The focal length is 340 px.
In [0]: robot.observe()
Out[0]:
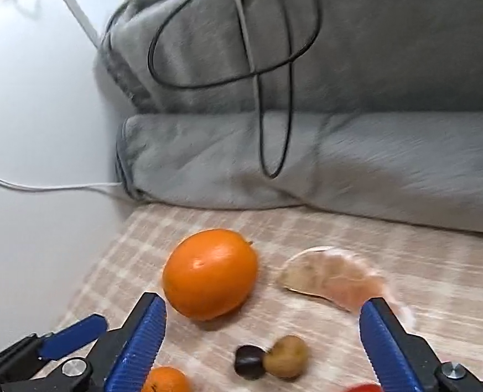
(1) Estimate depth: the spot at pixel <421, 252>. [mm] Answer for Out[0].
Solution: 217
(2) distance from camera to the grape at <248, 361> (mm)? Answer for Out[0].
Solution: 205
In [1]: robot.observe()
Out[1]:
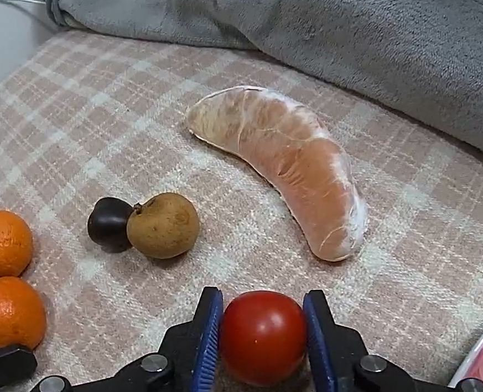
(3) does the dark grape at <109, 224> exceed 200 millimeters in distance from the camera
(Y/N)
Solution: N.
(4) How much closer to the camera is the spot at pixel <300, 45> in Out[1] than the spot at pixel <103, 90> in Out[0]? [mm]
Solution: 216
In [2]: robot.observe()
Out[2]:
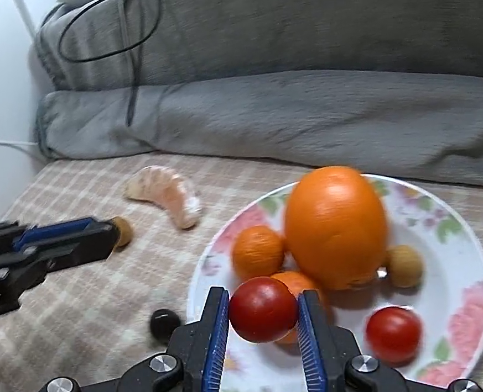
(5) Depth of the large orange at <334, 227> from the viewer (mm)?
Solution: 174
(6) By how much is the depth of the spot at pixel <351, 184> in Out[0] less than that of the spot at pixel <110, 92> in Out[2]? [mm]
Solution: 188
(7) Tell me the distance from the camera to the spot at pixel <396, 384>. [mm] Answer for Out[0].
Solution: 72
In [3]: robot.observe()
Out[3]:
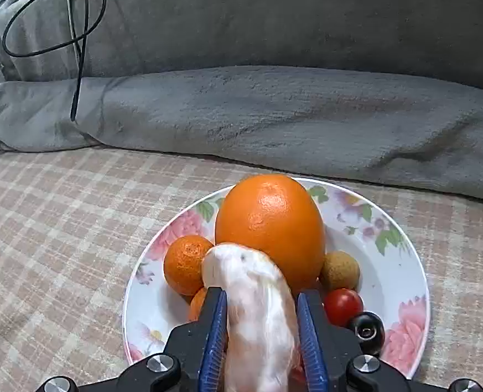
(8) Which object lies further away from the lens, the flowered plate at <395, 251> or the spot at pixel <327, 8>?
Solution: spot at pixel <327, 8>
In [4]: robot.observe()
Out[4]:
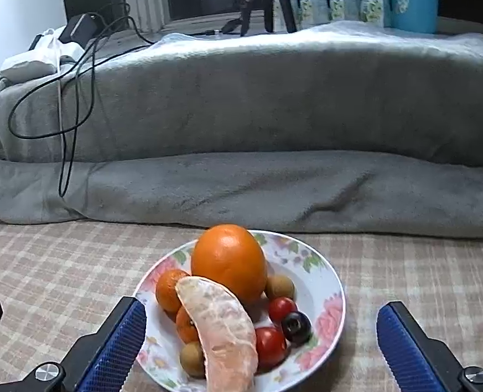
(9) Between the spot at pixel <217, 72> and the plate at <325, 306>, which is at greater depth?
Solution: spot at pixel <217, 72>
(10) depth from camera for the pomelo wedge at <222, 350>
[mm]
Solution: 208
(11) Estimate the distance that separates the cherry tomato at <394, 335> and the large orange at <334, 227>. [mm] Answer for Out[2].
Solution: 65
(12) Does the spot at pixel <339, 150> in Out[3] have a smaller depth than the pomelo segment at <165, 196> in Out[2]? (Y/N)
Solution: Y.
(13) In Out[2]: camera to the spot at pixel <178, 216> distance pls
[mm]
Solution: 298
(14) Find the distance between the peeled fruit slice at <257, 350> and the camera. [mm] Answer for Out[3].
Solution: 109
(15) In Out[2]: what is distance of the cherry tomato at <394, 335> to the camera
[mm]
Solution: 148
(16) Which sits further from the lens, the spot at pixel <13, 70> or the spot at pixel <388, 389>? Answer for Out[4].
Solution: spot at pixel <13, 70>
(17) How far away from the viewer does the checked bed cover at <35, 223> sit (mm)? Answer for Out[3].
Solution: 316
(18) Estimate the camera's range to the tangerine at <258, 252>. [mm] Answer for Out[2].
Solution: 195
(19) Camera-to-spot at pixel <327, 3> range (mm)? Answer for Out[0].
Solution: 202
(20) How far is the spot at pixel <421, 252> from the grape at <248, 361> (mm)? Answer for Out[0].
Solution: 142
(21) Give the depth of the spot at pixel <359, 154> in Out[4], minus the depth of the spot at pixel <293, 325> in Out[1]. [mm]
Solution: 260
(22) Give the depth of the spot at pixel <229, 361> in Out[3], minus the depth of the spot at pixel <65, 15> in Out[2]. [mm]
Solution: -298
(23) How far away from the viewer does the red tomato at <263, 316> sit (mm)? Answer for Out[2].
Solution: 112
